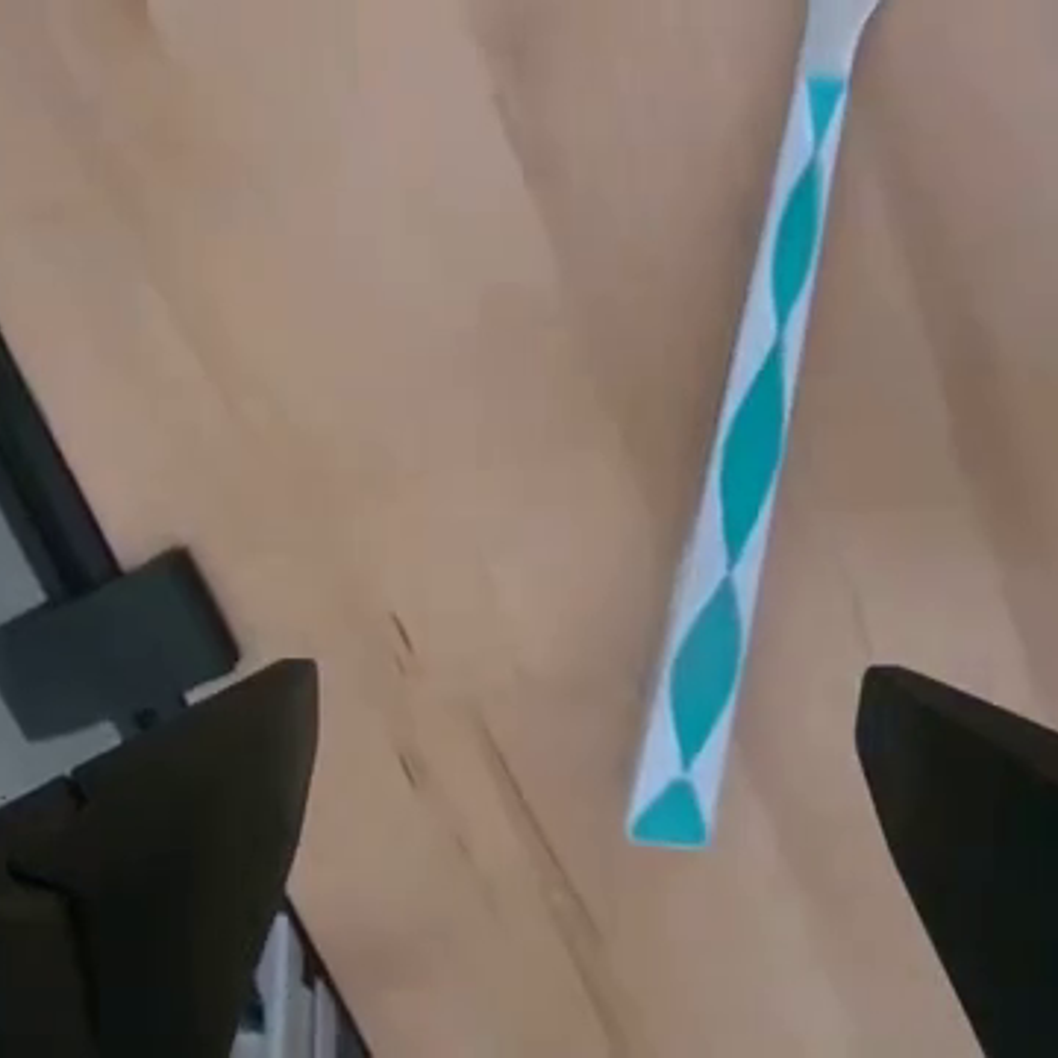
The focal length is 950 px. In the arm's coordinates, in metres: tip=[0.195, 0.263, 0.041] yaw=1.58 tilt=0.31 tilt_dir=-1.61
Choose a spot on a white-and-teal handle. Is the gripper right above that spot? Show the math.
White-and-teal handle: pixel (715, 586)
Spot straight below the gripper: (671, 560)
Offset right in the picture ≈ 0.008 m
Offset up in the picture ≈ -0.001 m
Picture right, in the arm's axes = (cos(yaw), sin(yaw)) = (cos(1.58), sin(1.58)) = (-0.009, 1.000)
Picture up, in the arm's axes = (-sin(yaw), cos(yaw)) = (-1.000, -0.009)
Move = offset right * picture right + offset up * picture up = 0.008 * (-0.009, 1.000) + (-0.001) * (-1.000, -0.009) = (0.001, 0.008) m
Goal = tip + move = (0.195, 0.263) + (0.001, 0.008) = (0.196, 0.271) m
Distance to move = sqrt(0.001^2 + 0.008^2) = 0.008 m
Lined up (within 0.02 m)? 0.008 < 0.02, so yes
